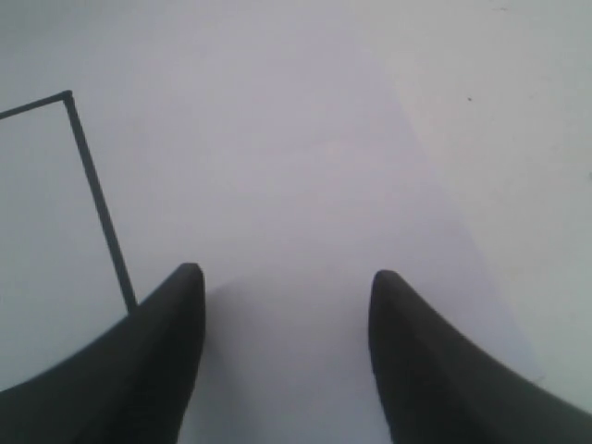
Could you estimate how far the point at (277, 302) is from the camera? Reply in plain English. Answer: From where the picture was taken, the point at (277, 302) is about 13.1 cm away.
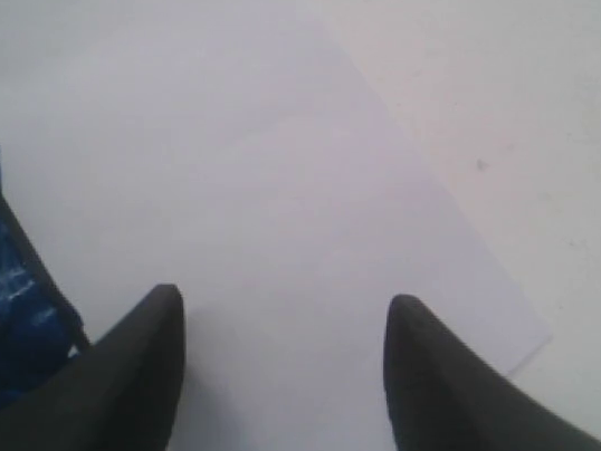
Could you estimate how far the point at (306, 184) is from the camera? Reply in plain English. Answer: From where the picture was taken, the point at (306, 184) is about 14.9 cm away.
